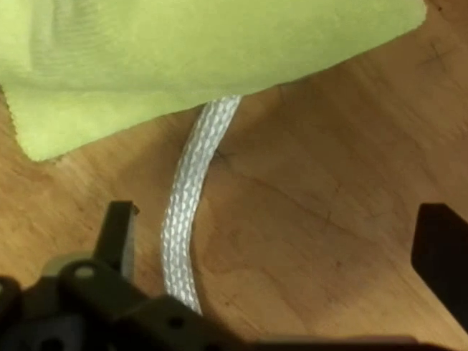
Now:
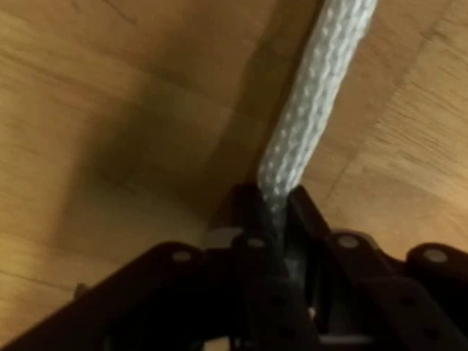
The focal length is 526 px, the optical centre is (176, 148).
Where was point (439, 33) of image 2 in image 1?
out of view
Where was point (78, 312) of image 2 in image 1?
on the gripper
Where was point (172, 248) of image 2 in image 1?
on the gripper
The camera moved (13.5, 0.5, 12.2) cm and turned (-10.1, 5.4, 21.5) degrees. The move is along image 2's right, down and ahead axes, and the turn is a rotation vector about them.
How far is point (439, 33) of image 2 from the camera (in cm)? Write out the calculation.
Same point in image 1: out of view, so can't triangulate
Estimated depth ≈ 15.9 cm
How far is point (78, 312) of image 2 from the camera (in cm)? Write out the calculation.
Same point in image 1: it moves with the camera, so can't triangulate
Estimated depth ≈ 10.0 cm
